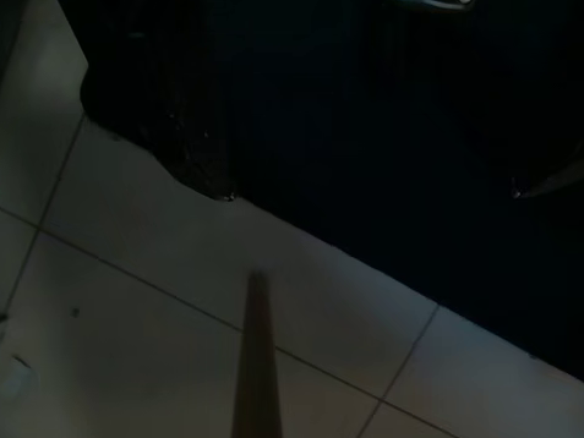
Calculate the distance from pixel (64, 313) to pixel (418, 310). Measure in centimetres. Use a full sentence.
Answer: Between pixel (64, 313) and pixel (418, 310), the distance is 54.3 cm.
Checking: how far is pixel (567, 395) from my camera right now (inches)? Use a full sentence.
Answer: The distance between the lens and pixel (567, 395) is 27.0 in.
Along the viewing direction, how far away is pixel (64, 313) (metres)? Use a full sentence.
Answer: Relative to the camera, pixel (64, 313) sits at a depth of 0.773 m.
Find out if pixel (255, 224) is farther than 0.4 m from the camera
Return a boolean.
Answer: true
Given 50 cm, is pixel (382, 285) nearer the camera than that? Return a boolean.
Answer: false
